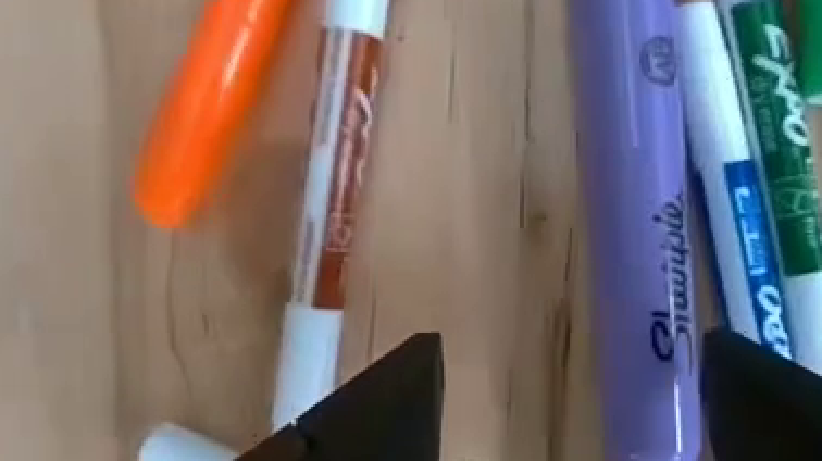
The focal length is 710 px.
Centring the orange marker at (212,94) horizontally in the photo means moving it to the right.
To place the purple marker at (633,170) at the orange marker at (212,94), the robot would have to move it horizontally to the left in the image.
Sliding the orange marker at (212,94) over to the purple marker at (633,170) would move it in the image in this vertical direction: down.
